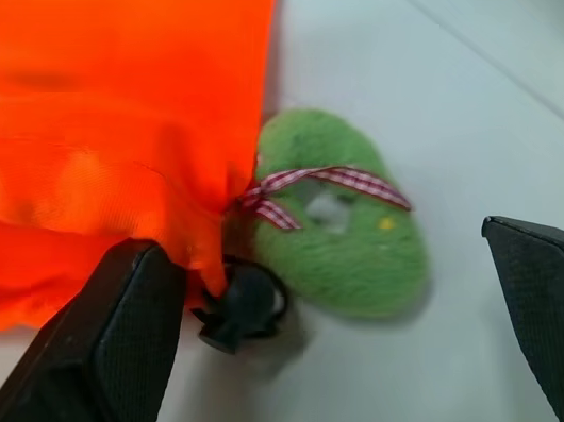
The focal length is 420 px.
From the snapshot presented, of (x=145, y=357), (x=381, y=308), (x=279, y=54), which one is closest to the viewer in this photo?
(x=145, y=357)

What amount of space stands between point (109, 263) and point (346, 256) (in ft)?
0.206

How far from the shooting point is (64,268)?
10.1cm

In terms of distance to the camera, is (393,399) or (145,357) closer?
(145,357)

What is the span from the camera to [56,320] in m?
0.066

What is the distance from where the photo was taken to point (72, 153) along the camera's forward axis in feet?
0.289

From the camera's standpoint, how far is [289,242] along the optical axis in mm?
114

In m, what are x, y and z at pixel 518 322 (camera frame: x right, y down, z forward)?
(0.049, 0.023, 0.084)

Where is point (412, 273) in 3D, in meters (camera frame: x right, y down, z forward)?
(0.040, 0.019, 0.127)

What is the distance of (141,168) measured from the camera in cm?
8.7

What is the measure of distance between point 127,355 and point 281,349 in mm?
58

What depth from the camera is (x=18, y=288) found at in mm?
105

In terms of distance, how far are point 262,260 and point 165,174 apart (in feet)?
0.112

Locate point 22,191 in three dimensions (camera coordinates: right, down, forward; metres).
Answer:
(-0.050, -0.004, 0.083)

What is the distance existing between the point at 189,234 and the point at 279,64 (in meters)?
0.126

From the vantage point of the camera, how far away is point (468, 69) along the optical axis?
224 mm

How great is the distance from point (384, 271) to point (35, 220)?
0.283 feet

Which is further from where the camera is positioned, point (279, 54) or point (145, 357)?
point (279, 54)

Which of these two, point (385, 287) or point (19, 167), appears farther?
point (385, 287)

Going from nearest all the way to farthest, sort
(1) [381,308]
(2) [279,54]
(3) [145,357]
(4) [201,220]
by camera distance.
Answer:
(3) [145,357] < (4) [201,220] < (1) [381,308] < (2) [279,54]

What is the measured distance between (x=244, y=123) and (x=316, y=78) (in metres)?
0.062

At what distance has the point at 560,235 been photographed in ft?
0.256

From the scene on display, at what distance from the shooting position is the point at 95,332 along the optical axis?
0.062m
